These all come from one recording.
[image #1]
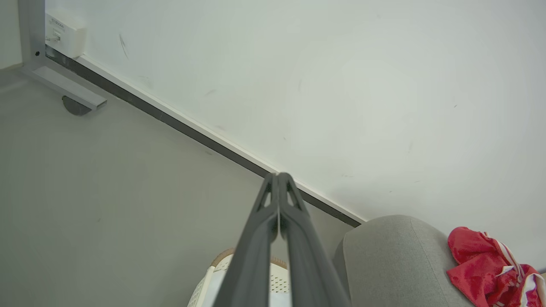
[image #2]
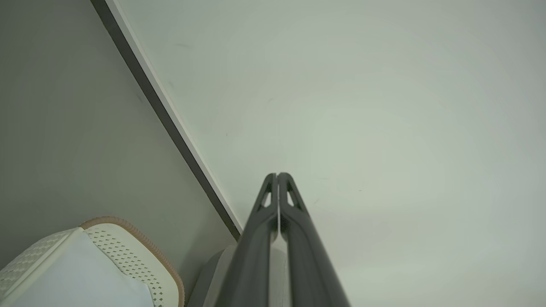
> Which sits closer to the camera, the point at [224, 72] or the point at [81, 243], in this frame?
point at [81, 243]
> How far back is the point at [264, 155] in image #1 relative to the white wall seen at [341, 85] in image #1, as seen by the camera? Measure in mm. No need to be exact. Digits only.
182
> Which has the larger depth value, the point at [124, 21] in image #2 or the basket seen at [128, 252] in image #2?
point at [124, 21] in image #2
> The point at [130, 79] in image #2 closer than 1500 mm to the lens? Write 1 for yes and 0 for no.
1
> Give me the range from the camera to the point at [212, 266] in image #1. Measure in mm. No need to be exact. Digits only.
363
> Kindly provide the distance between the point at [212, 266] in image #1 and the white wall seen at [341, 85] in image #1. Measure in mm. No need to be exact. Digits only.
553
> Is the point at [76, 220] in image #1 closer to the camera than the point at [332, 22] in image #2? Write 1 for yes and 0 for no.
1
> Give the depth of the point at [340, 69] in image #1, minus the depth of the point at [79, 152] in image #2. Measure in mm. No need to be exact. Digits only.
119
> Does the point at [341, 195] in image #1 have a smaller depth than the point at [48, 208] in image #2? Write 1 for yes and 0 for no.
0
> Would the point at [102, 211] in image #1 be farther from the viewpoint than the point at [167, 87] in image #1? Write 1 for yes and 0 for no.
0
